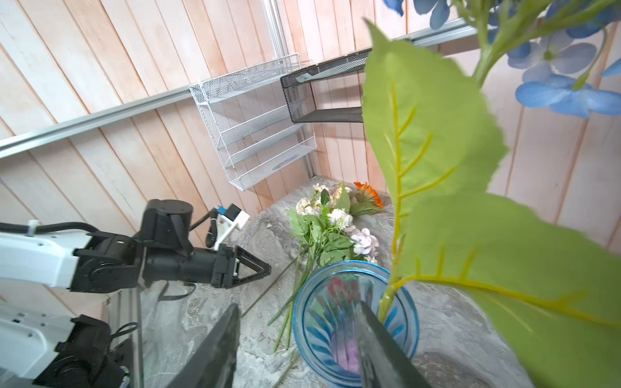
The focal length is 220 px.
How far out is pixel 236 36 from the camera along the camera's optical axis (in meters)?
0.686

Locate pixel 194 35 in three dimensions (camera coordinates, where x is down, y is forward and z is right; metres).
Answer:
(-0.419, 0.623, -0.290)

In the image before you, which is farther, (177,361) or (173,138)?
(173,138)

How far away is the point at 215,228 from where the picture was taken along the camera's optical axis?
409mm

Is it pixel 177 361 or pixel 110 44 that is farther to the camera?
pixel 110 44

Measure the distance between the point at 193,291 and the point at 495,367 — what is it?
0.601 metres

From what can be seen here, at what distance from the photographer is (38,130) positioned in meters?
0.480

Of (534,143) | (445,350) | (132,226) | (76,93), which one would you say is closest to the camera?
(445,350)

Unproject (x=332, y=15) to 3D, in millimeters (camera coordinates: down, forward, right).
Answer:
(-449, 592, 101)

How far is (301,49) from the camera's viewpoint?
720 mm

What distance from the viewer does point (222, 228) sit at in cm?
41.3

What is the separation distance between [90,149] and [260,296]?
0.550 meters

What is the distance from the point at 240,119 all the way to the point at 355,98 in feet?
1.229

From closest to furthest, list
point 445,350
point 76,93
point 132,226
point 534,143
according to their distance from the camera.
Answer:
point 445,350 → point 534,143 → point 76,93 → point 132,226

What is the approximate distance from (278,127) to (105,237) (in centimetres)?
57.4

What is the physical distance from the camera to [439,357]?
1.023 ft

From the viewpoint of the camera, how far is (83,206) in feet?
1.854

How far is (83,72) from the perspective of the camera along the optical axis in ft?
1.689

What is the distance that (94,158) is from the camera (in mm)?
557

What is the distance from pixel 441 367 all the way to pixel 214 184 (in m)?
0.706

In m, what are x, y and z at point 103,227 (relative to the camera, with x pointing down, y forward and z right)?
(0.097, 0.600, -0.533)

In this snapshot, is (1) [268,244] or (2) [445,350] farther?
(1) [268,244]

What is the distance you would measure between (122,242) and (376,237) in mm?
515
